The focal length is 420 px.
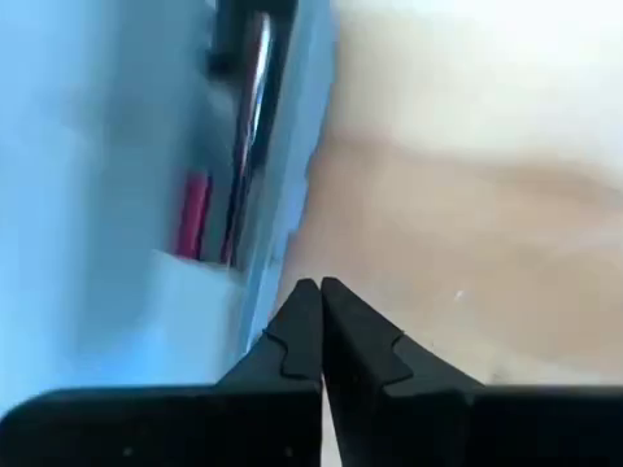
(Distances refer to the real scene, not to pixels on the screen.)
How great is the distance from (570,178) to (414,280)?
0.164 feet

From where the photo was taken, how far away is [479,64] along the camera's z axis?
0.12 m

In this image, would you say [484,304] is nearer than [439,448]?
No

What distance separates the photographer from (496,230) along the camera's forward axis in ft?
0.40

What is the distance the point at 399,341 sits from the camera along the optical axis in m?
0.07

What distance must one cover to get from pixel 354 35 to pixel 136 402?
0.13m

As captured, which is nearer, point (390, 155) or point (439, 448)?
point (439, 448)

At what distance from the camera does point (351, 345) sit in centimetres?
7.4

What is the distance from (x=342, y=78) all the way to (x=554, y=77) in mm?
60

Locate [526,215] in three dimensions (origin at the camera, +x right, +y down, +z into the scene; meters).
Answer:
(0.058, -0.005, 0.118)

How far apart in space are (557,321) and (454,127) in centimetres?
6.0

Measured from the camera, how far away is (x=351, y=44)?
135 millimetres

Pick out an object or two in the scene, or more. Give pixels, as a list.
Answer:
- case (120, 195)

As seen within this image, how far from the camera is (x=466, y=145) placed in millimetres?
123

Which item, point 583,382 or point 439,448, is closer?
point 439,448

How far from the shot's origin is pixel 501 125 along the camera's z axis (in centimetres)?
11.9

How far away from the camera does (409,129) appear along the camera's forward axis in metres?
0.13

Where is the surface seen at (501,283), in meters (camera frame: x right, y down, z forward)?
(0.054, 0.014, 0.122)
